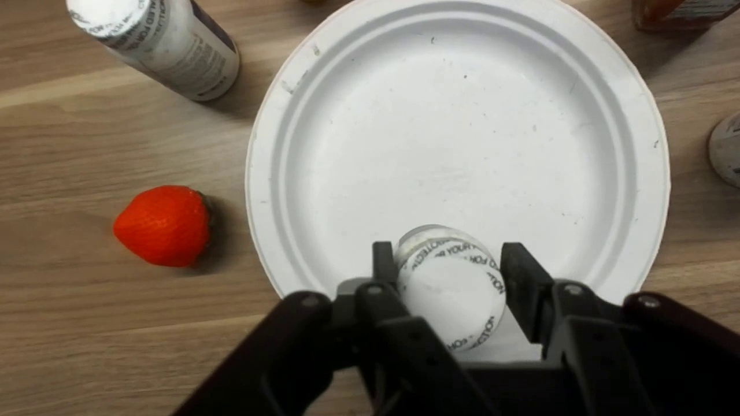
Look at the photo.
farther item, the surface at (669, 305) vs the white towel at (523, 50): Not in frame.
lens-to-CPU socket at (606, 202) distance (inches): CPU socket not visible.
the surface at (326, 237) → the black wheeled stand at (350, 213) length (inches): Not in frame.
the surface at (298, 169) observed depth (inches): 9
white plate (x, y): (463, 144)
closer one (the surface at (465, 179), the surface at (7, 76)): surface at (465, 179)
